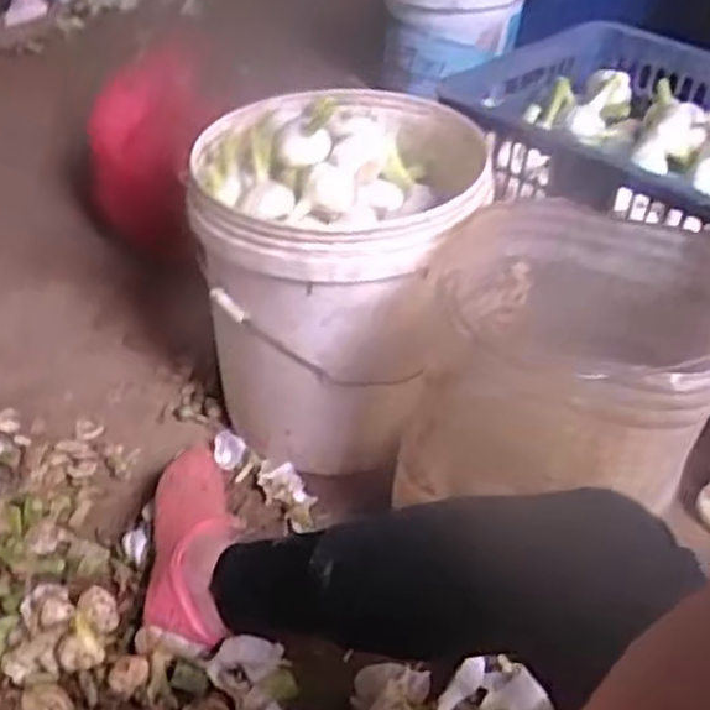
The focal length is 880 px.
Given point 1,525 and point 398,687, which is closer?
point 398,687

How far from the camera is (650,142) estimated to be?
1229mm

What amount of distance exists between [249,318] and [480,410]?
269 millimetres

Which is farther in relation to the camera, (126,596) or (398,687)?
(126,596)

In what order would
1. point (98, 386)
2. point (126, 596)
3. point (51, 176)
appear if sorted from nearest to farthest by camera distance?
point (126, 596), point (98, 386), point (51, 176)

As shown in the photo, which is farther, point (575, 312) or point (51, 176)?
point (51, 176)

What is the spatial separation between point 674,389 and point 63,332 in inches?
34.65

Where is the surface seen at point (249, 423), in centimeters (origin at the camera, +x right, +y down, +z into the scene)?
(-12.4, 8.0, 100.4)

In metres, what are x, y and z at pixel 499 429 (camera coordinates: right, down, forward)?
(0.118, 0.065, 0.757)

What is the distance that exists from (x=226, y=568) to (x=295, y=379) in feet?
0.741

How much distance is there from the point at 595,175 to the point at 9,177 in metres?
1.181

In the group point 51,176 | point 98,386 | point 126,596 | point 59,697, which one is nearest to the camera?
point 59,697

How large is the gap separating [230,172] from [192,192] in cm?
7.4

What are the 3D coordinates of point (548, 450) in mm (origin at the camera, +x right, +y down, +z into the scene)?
(157, 82, 754)

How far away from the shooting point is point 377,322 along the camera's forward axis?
2.894 feet

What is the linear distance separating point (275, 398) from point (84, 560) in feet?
0.889

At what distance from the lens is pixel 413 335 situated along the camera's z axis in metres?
0.904

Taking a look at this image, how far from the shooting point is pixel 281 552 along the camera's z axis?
769mm

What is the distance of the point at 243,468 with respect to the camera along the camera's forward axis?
3.320ft

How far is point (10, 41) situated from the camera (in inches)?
81.34

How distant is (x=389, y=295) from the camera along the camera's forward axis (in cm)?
86.1

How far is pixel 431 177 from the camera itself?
1075 millimetres

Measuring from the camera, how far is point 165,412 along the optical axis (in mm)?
1090
